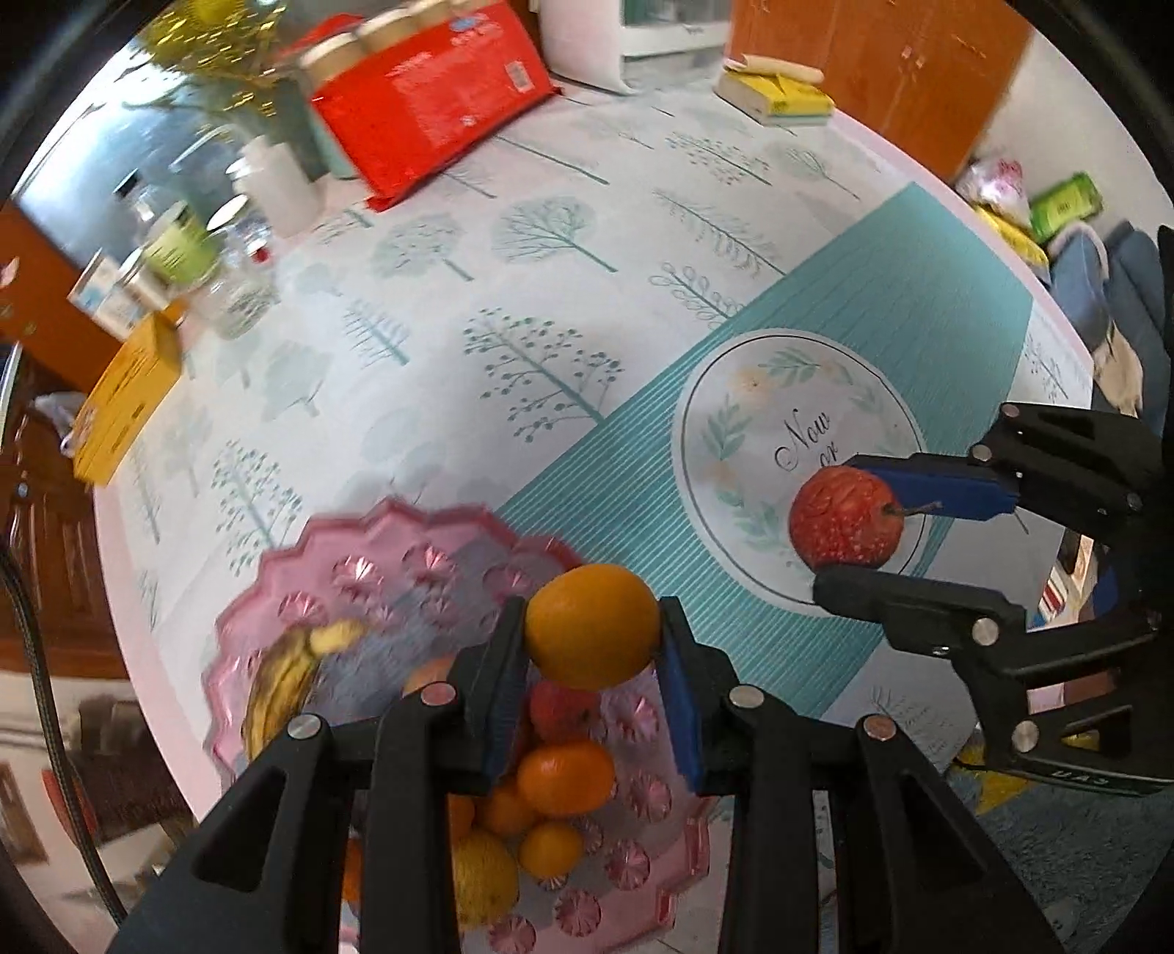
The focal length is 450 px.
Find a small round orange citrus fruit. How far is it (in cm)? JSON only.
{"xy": [593, 624], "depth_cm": 9.9}
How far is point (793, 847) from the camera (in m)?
0.042
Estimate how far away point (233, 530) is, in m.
0.269
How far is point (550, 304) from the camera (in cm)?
31.0
